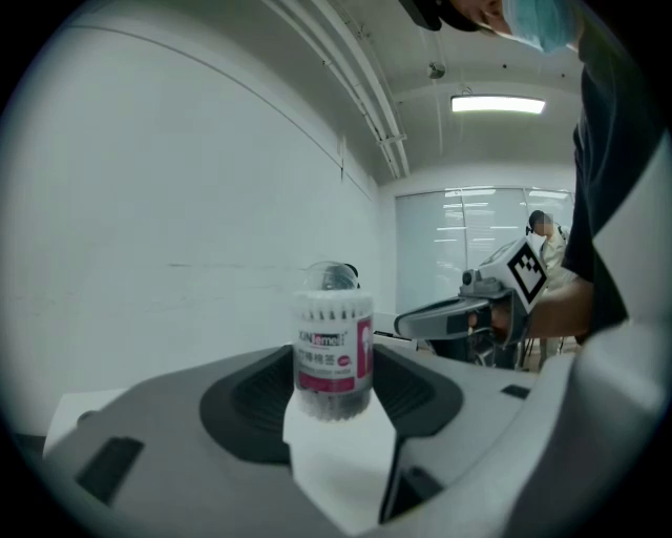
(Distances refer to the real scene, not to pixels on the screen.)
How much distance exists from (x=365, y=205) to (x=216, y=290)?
1.995 m

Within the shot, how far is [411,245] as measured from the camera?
94.63 inches

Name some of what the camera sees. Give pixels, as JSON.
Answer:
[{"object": "container", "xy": [334, 346]}]

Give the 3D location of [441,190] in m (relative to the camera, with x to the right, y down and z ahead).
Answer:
(1.747, -1.275, 2.130)

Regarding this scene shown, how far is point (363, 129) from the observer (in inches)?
85.79

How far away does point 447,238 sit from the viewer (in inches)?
83.41

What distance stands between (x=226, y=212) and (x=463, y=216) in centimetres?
289.4

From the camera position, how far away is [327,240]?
1298 millimetres

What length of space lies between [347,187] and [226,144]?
1.273 meters

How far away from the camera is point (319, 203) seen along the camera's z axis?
1.205 metres

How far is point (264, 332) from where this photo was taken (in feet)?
2.596

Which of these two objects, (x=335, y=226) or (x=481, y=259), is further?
(x=481, y=259)

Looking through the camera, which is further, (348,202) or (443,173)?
(443,173)

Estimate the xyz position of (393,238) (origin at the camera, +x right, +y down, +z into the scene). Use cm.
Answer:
(99.1, -52.0, 253.0)

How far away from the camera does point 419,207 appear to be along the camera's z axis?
232.9 centimetres

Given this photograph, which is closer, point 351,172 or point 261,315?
point 261,315

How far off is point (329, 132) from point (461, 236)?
2292 mm

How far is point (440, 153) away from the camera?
2071 mm
